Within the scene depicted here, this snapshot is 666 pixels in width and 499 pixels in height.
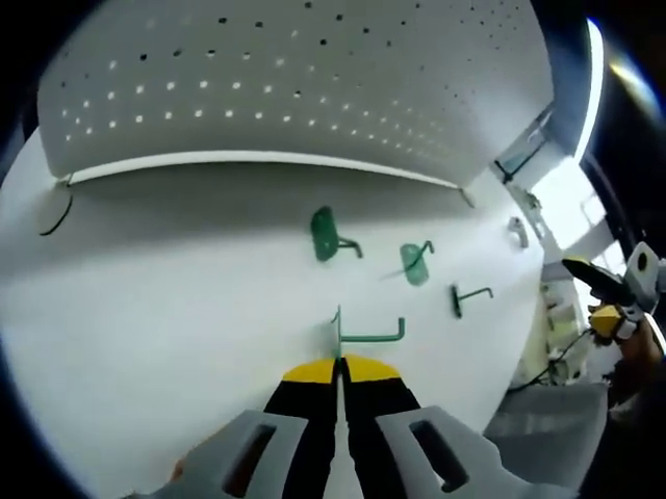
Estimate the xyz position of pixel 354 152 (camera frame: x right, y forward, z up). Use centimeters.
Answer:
(2.1, 23.9, 11.9)

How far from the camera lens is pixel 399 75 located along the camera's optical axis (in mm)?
153

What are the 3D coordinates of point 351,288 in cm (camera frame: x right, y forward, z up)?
(1.1, 16.8, -2.6)

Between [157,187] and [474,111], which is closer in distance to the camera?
[157,187]

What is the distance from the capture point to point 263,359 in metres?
0.113

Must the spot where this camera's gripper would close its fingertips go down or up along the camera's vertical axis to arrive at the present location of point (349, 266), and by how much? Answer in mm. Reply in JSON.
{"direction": "up", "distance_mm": 40}

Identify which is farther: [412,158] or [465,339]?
[412,158]

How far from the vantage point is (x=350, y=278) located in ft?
0.565

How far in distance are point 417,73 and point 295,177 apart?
168 millimetres

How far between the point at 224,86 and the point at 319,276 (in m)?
0.164

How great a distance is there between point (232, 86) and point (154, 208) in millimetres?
108

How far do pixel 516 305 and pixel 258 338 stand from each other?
1.509ft

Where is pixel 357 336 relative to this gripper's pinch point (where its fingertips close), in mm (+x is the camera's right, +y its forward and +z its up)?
(17, 21, -6)

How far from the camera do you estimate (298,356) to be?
12.3cm

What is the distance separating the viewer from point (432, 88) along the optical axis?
0.177 meters

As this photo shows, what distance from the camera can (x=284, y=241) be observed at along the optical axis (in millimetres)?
161

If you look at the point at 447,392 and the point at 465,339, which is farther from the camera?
the point at 465,339

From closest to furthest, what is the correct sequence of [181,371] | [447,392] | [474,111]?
[181,371], [447,392], [474,111]

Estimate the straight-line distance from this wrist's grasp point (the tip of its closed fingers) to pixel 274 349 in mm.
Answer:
35

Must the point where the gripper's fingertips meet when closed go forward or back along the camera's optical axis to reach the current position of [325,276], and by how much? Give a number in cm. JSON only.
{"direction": "forward", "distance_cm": 3.8}

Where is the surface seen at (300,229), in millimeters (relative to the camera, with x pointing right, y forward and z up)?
(-29, 174, 20)

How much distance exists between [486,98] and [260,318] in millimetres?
377

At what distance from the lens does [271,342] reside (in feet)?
0.395

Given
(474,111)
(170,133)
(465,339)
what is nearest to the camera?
(170,133)

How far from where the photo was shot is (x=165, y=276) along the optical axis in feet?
0.350

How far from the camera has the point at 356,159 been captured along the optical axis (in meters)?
0.253

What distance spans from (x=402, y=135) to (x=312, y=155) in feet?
0.382
